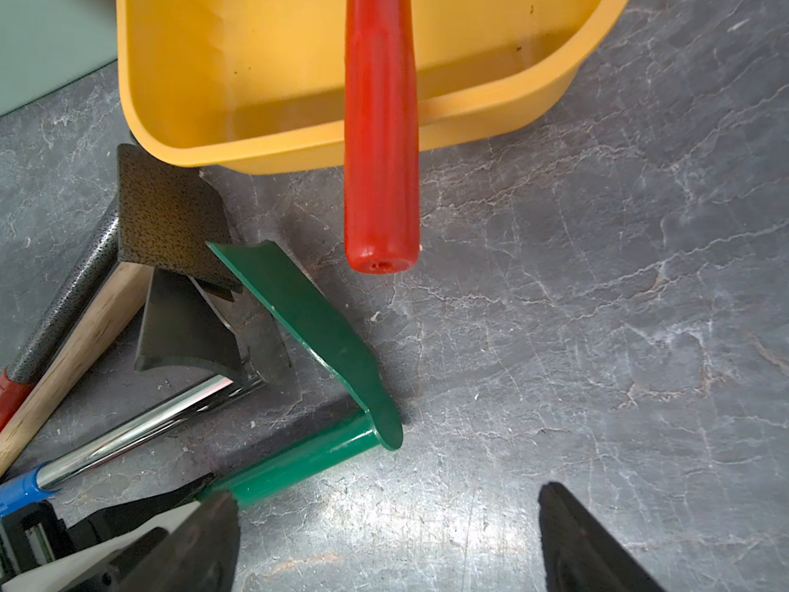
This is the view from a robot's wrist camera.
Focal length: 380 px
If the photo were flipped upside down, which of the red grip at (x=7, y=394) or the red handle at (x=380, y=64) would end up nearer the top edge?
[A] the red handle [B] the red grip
[B]

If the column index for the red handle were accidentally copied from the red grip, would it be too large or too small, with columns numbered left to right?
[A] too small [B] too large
[A]

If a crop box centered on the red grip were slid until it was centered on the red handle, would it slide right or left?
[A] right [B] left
[A]

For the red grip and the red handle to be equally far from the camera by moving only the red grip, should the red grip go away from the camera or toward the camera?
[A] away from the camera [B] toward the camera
[B]

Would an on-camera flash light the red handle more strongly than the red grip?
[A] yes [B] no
[A]

